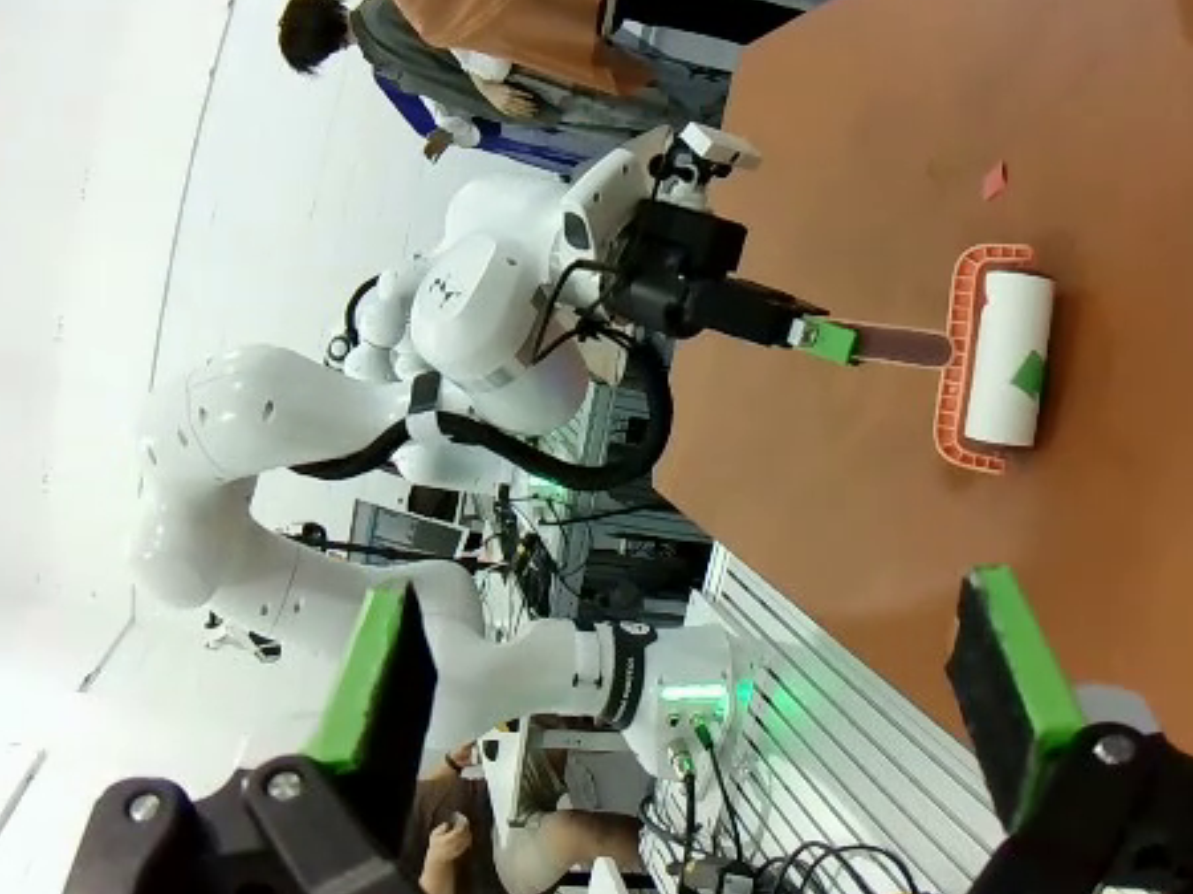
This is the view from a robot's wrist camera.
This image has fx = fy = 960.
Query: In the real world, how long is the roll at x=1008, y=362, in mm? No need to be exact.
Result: 104
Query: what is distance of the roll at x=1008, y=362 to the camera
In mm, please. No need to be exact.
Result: 553
